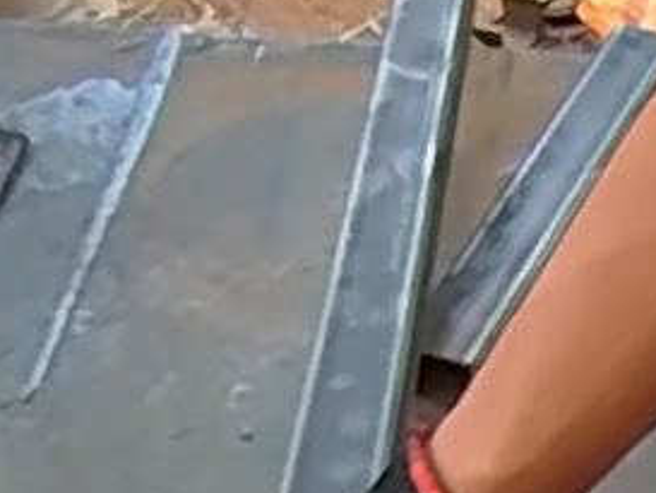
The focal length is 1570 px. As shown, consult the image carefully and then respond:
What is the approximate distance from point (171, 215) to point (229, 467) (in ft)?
0.55

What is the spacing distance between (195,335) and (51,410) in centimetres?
7.4

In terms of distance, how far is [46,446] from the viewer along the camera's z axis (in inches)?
28.73

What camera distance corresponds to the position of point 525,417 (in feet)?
1.53

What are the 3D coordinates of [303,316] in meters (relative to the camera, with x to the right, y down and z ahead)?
(-0.011, 0.034, 0.783)

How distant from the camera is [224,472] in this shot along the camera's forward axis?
0.71 m

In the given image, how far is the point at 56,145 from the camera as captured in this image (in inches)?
34.23

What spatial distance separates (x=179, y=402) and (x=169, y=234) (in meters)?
0.11

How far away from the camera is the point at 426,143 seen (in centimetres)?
71.7

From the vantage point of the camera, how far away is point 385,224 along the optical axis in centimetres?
68.2

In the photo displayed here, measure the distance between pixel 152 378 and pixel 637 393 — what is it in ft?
1.13

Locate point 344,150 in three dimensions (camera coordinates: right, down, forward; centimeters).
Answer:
(1.0, -5.2, 86.0)

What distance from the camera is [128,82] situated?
35.51 inches

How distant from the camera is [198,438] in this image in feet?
2.40

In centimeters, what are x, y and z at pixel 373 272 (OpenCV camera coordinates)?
(1.9, 1.1, 66.0)

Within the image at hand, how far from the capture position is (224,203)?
839mm
